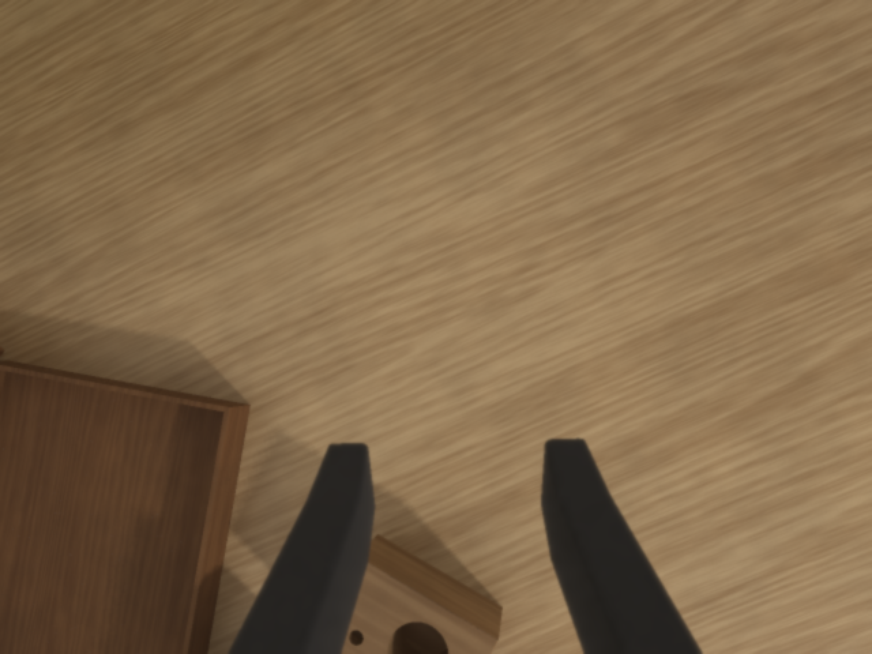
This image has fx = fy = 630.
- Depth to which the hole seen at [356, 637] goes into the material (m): 0.009
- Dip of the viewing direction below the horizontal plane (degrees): 81
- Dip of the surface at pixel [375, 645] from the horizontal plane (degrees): 0
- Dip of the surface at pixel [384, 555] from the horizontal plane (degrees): 90
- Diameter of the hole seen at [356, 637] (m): 0.008
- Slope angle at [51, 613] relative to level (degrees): 0
